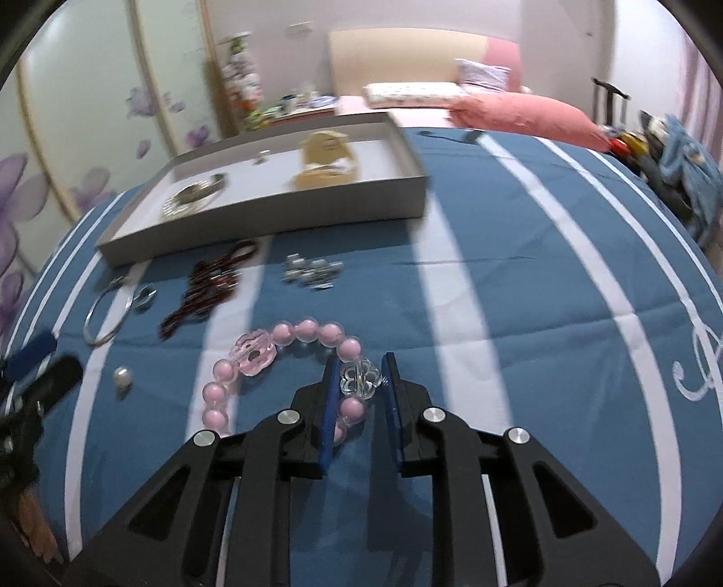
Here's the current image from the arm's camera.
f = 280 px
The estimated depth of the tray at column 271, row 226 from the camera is 7.8 in.
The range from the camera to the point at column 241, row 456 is 2.5 in.
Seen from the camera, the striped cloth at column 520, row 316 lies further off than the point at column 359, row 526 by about 2.2 in.
